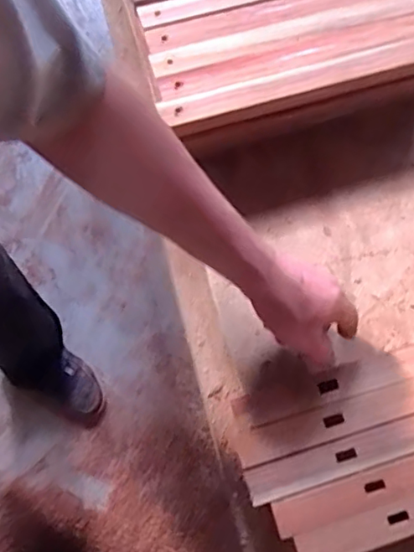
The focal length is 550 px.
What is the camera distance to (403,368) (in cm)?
55.6

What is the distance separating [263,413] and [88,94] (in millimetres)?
350

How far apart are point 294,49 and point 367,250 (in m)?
0.23

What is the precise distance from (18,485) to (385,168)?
3.313 ft

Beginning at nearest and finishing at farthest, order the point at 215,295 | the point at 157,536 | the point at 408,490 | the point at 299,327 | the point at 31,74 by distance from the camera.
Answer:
1. the point at 31,74
2. the point at 299,327
3. the point at 408,490
4. the point at 215,295
5. the point at 157,536

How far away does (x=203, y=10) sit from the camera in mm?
568

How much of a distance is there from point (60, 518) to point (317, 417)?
0.86 meters

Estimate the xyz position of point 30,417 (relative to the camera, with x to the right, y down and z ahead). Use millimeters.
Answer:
(-384, 301, 1262)

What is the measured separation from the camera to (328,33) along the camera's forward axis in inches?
21.93

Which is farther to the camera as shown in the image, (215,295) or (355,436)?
(215,295)

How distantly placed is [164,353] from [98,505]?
332 mm

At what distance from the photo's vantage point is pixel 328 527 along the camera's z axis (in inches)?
20.84

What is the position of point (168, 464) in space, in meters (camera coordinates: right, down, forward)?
(-0.080, 0.392, 1.241)

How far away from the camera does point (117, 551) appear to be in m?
1.21

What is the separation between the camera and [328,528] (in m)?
0.53

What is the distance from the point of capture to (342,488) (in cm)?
53.7

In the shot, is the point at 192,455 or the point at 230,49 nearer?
the point at 230,49

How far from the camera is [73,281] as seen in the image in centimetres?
132.0

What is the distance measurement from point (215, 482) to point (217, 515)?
68 mm

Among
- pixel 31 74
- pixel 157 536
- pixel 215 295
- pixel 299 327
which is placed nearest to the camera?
pixel 31 74

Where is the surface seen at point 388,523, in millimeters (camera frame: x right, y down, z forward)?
(163, 218, 529)

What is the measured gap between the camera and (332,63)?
55.1 cm

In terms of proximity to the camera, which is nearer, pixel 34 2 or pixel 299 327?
pixel 34 2
